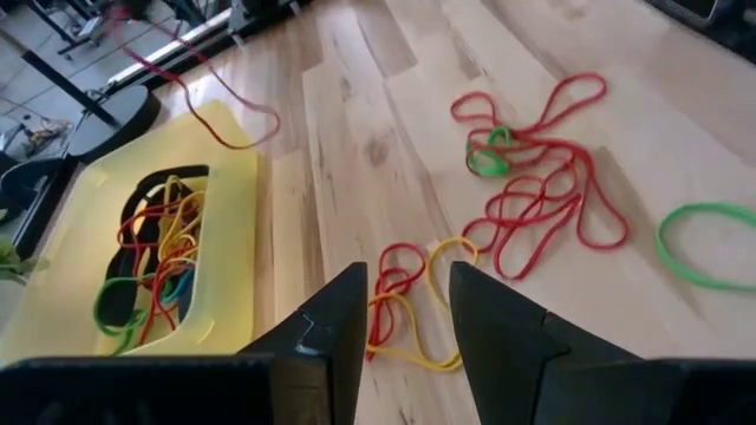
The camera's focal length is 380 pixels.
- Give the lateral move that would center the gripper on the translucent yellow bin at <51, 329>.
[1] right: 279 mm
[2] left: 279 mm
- [2] left: 279 mm
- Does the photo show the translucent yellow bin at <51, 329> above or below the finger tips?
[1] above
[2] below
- [2] below
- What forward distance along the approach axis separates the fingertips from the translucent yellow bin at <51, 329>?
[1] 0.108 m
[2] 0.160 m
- [2] 0.160 m
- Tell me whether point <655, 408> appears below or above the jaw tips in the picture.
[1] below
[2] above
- [1] below
